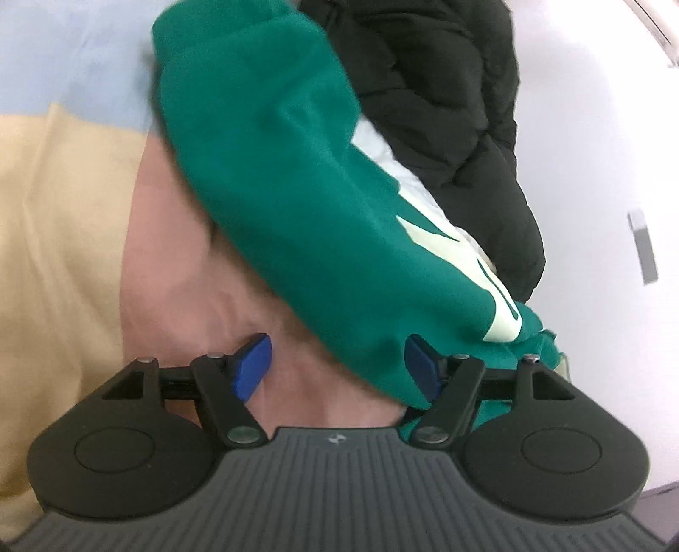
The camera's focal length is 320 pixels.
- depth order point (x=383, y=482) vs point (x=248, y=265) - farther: Point (x=248, y=265)
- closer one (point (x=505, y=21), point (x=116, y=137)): Point (x=116, y=137)
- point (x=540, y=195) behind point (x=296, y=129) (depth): 108.1 centimetres
